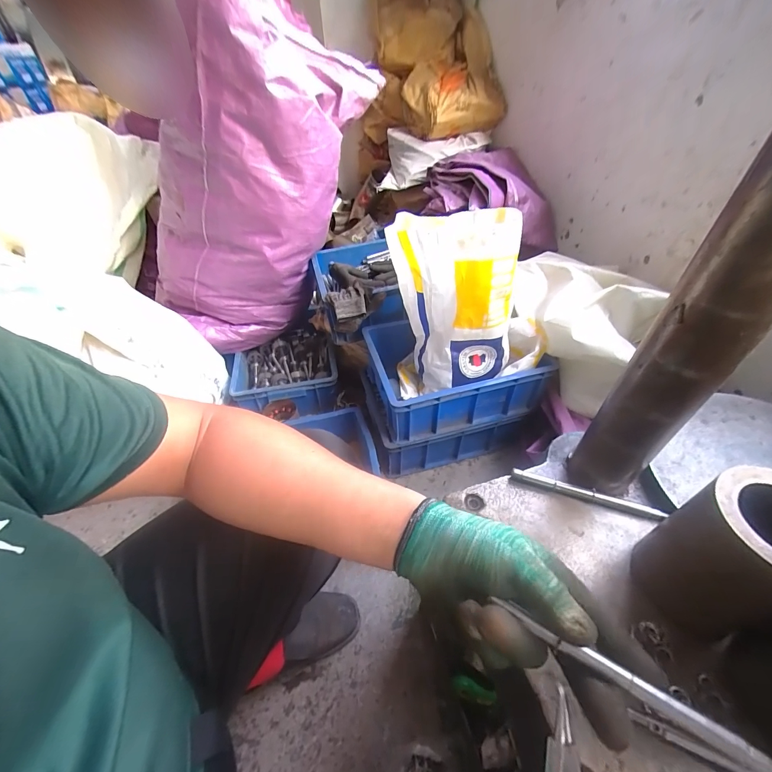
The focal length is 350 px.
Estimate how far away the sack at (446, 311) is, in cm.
76.9
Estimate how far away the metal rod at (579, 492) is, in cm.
39.4
